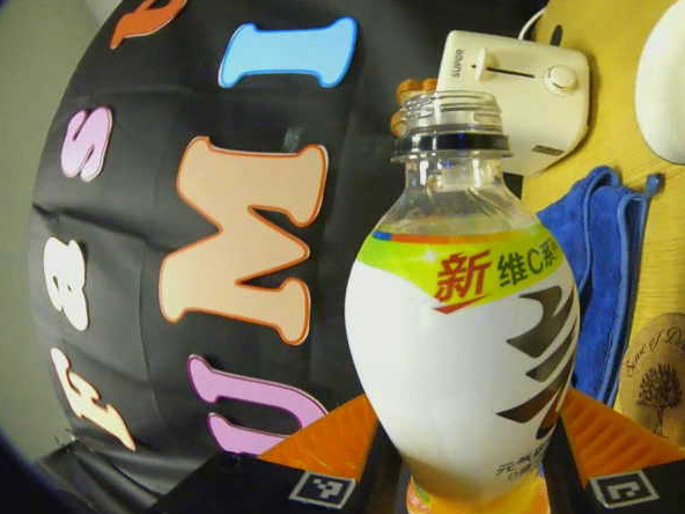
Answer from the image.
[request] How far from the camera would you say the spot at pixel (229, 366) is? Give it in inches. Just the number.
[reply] 27.9
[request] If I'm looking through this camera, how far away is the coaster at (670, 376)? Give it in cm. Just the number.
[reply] 13.4
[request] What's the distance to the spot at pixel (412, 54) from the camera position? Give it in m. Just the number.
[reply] 0.622
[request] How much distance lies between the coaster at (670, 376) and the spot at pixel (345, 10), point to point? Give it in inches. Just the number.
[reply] 34.3
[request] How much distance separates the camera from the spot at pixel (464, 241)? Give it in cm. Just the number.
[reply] 7.4
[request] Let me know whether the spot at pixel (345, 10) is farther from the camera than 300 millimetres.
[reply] Yes
